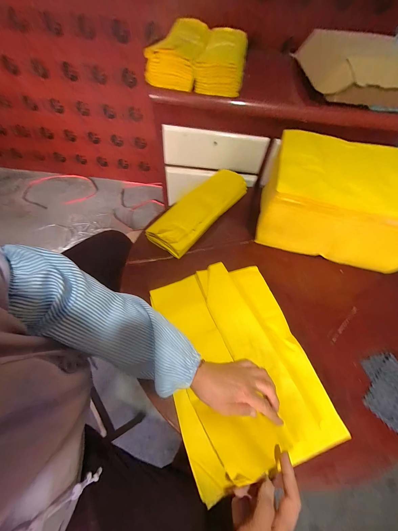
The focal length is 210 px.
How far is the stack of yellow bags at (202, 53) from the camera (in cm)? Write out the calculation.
Edge pixels: (143, 53), (246, 53)
True span ~ 29.3 cm
Span in pixels = 246 - 143 = 103 px
Distance from the camera = focal length * true span / span in pixels = 210 * 29.3 / 103 = 59.7 cm
